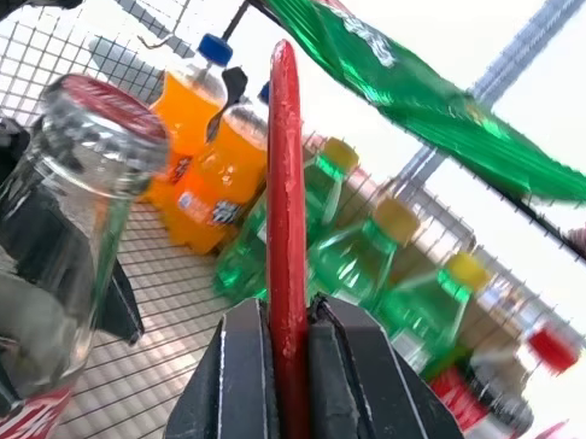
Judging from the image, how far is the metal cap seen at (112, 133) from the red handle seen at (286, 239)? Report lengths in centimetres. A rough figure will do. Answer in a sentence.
In the real scene, the metal cap seen at (112, 133) and the red handle seen at (286, 239) are separated by 6 centimeters, point to point.
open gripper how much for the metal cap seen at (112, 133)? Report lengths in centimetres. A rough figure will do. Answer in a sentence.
The width across the metal cap seen at (112, 133) works out to 3 centimeters.
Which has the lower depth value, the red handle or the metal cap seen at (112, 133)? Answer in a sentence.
Looking at the red handle and the metal cap seen at (112, 133), the camera sits closer to the red handle.
